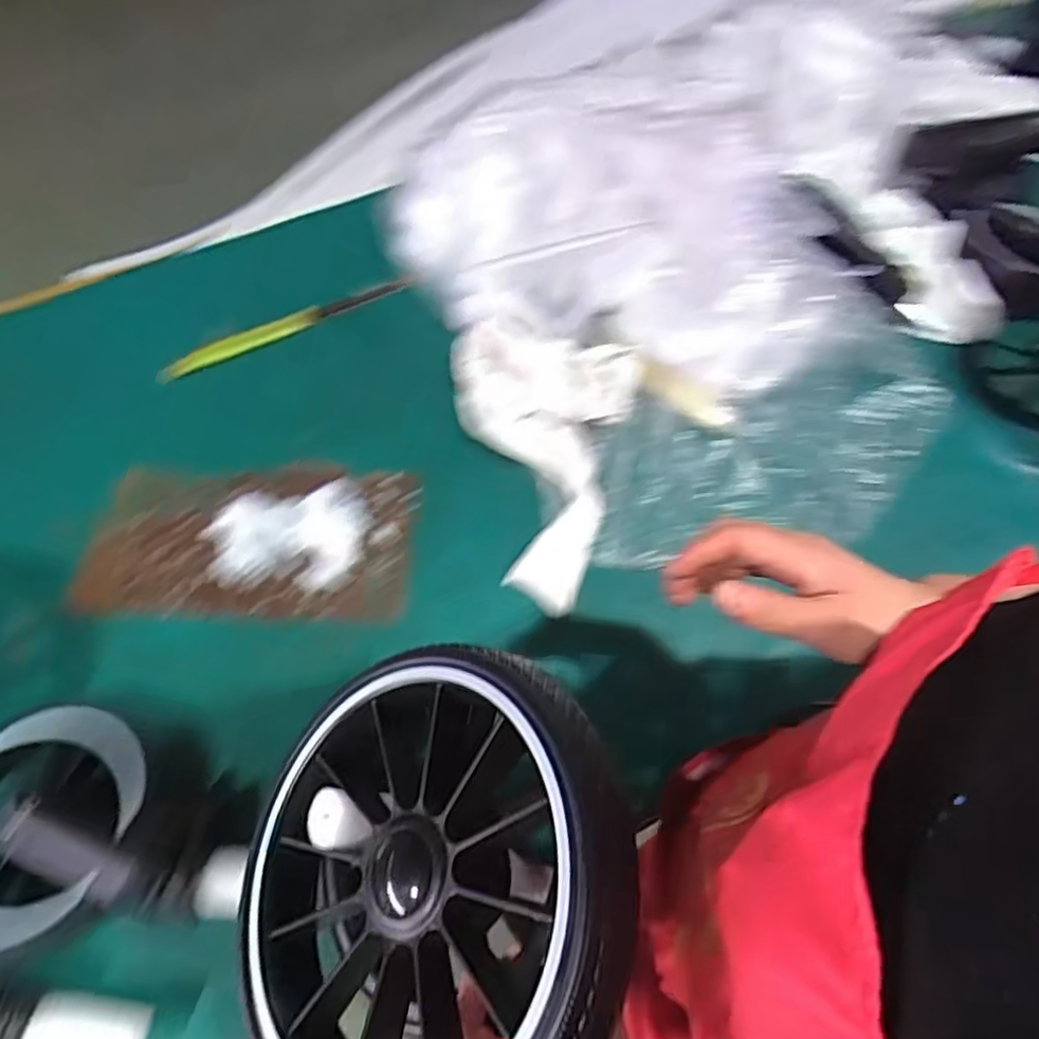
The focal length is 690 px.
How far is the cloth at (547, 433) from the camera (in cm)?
69.0
